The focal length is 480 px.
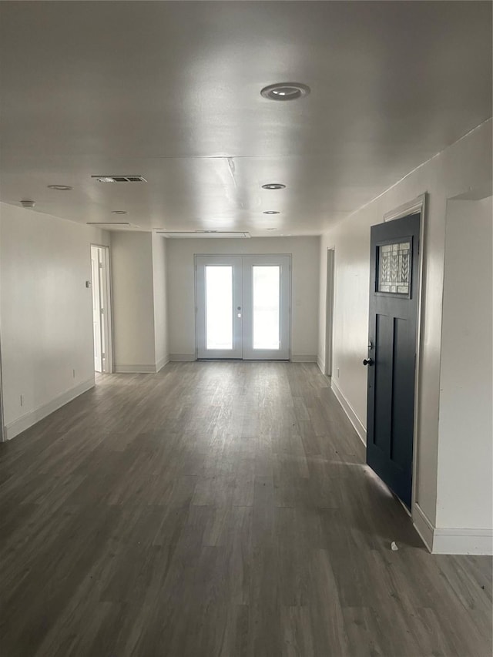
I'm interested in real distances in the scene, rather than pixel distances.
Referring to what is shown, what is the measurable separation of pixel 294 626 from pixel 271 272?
24.2ft

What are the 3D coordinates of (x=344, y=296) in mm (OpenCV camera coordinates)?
(1222, -393, 6035)

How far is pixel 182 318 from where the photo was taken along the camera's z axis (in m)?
9.36

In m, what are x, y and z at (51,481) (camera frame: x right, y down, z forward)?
(-1.59, 1.25, 3.96)

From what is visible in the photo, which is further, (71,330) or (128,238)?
(128,238)

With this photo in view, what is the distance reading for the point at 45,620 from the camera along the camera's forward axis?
2.36 m

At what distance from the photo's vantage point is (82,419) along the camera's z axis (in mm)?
5641

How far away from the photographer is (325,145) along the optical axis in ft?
8.54

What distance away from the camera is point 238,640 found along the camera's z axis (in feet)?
7.27

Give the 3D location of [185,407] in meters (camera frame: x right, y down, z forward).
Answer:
(-0.78, 1.01, 6.21)

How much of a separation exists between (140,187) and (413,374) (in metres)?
2.48

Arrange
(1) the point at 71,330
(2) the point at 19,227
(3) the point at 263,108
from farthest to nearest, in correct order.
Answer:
(1) the point at 71,330
(2) the point at 19,227
(3) the point at 263,108

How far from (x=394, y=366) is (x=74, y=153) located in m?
2.59

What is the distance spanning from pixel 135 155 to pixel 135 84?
42.7 inches

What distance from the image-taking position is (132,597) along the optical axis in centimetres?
252

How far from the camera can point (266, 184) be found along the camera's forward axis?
3768 mm

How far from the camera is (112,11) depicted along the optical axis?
4.21 ft

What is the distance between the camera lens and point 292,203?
4801 mm

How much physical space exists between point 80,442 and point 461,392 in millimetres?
3669

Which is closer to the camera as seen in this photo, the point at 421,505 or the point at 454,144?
the point at 454,144

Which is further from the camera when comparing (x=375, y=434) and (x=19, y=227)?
(x=19, y=227)

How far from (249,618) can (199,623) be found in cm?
24

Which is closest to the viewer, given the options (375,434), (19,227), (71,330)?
(375,434)
